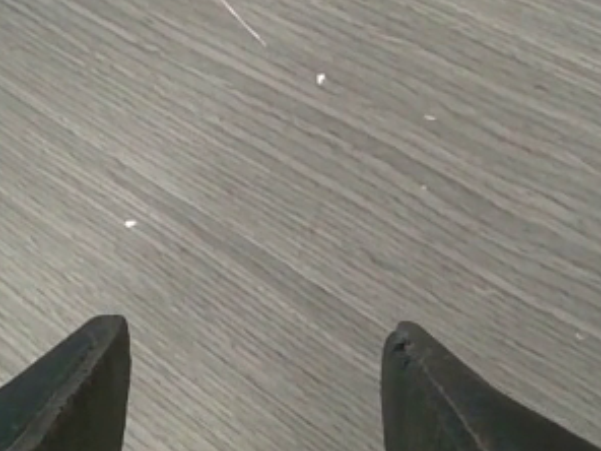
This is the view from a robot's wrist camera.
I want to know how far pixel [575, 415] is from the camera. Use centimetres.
21.8cm

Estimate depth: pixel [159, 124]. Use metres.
0.278m

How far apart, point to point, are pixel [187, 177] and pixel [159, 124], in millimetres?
22mm

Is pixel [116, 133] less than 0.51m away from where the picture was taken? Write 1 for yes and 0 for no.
1

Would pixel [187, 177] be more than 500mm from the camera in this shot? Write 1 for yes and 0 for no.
0

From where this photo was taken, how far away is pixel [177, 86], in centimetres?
28.2cm

